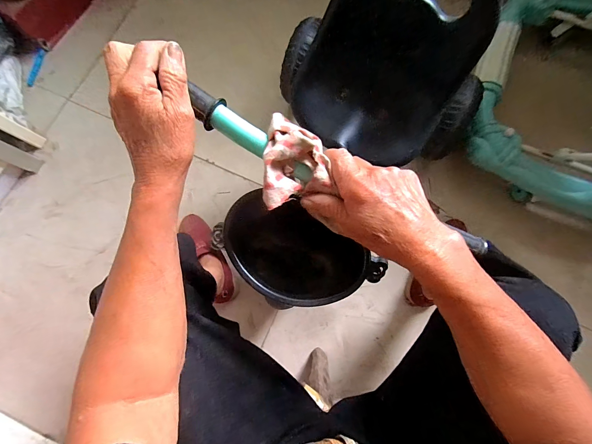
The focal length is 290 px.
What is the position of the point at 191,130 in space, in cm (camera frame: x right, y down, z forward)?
(-9.1, -7.9, 25.1)

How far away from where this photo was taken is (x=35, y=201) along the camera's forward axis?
0.789 meters

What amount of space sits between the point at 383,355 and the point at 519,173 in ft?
1.796

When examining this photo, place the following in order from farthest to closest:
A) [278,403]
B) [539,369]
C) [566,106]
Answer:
[566,106] → [278,403] → [539,369]

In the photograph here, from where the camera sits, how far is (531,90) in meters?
0.952

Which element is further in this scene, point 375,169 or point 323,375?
point 323,375

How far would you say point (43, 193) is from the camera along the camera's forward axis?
31.50 inches

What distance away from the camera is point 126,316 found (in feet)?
0.790

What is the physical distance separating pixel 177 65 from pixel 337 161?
15.8 centimetres

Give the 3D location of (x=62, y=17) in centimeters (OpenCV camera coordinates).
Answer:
(-70.2, -61.4, 87.5)

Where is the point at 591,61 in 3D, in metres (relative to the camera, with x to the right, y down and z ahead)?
(0.828, -0.449, 0.781)

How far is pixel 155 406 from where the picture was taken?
0.793 ft

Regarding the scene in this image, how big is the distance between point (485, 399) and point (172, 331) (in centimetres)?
29.5

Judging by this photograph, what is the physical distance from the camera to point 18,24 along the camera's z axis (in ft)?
2.656

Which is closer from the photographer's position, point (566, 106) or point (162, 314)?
point (162, 314)

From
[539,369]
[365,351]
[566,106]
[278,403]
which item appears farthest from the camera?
[566,106]

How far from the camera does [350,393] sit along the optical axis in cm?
66.2

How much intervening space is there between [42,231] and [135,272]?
759mm

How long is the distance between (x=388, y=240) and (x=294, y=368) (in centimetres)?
55.2

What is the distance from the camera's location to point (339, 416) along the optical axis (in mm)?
413

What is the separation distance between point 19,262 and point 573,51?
1.622 metres

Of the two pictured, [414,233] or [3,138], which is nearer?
[414,233]

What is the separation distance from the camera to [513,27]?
2.166 ft
